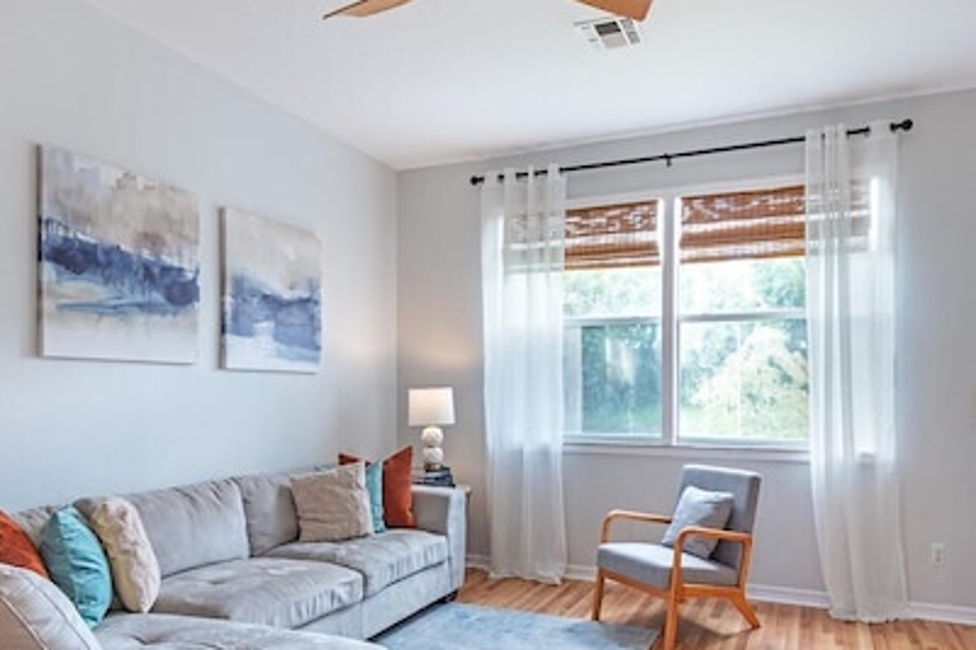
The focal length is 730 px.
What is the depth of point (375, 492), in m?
3.957
